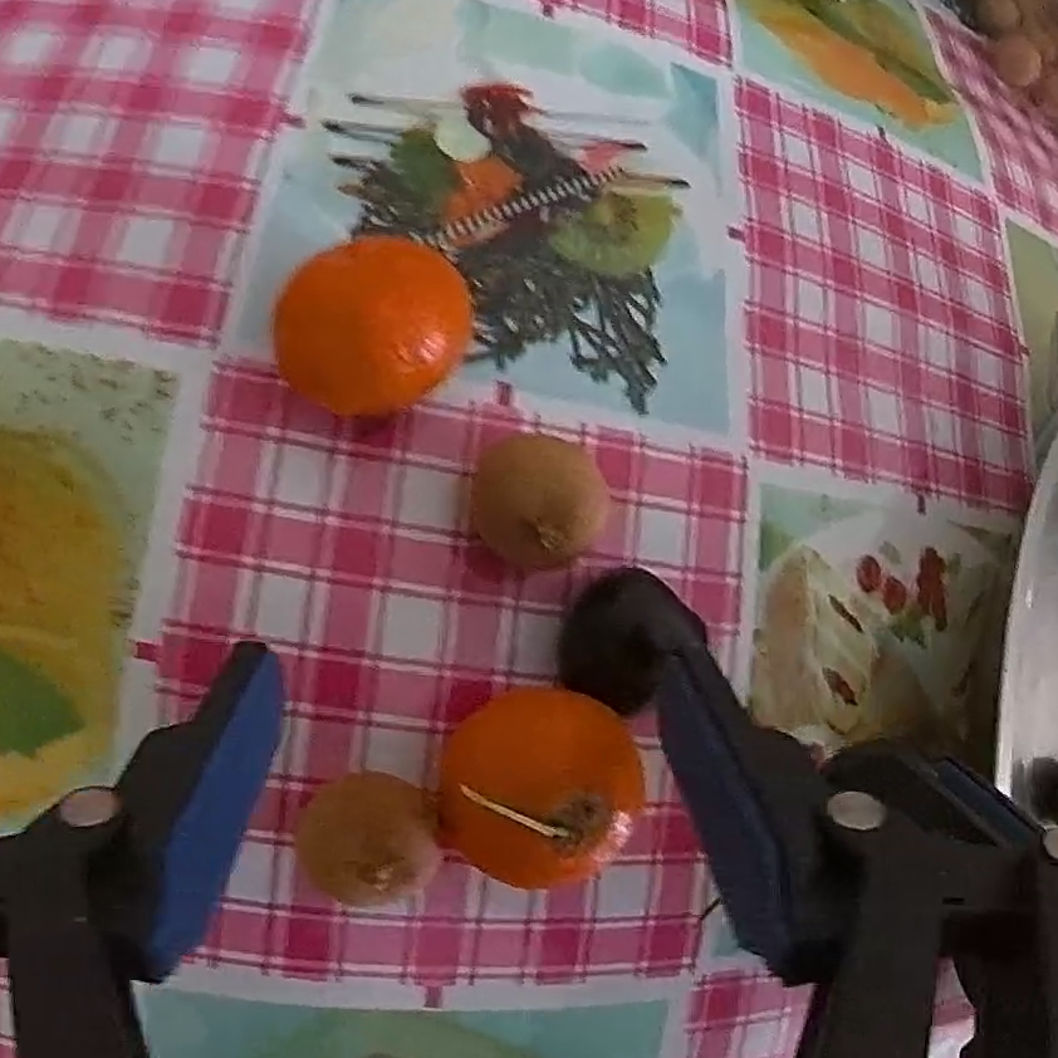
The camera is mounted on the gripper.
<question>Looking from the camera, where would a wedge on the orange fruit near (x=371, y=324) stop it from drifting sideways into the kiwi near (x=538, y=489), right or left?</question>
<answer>right</answer>
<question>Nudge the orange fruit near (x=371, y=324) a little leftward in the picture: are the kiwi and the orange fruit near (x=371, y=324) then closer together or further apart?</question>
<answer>further apart</answer>
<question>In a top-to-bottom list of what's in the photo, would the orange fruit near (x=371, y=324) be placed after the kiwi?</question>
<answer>no</answer>
